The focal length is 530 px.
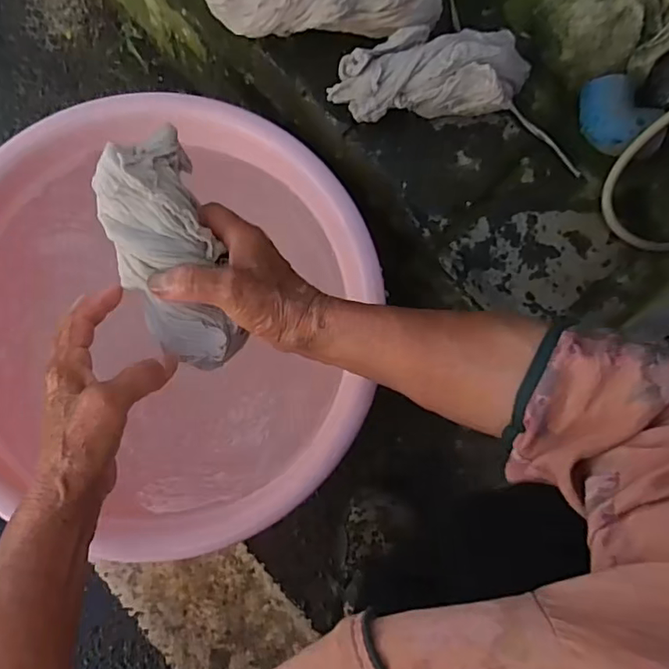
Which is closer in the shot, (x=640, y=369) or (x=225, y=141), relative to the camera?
(x=640, y=369)

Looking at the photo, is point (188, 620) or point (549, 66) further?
point (188, 620)

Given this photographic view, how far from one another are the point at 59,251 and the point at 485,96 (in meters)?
0.44

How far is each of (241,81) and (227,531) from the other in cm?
45.7

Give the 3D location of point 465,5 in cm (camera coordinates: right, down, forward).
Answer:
(11.3, -29.9, 51.7)

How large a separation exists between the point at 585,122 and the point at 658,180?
3.26 inches

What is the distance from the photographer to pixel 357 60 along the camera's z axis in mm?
440

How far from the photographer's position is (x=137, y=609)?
57.8cm

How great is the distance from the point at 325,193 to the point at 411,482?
1.159 feet

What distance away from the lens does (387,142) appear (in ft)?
1.59

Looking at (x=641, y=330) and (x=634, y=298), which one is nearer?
(x=641, y=330)

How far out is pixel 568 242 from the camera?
1.598ft

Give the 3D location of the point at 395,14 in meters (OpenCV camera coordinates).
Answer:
(0.044, -0.259, 0.451)

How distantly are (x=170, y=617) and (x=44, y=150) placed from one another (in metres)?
0.53

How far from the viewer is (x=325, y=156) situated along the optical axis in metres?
0.53

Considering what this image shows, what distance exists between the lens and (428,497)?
65.5 cm

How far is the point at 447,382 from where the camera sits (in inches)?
13.35

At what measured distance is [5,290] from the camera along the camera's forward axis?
1.684 ft

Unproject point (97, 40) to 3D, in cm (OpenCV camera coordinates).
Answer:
(-32.1, -39.3, 68.0)

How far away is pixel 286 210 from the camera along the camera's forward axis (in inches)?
24.03

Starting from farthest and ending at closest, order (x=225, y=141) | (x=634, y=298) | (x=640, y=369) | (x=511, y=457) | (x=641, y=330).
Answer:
(x=225, y=141) > (x=634, y=298) > (x=641, y=330) > (x=511, y=457) > (x=640, y=369)

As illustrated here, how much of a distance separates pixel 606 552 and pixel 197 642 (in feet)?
1.68

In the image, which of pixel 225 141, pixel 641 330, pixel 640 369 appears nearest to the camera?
pixel 640 369
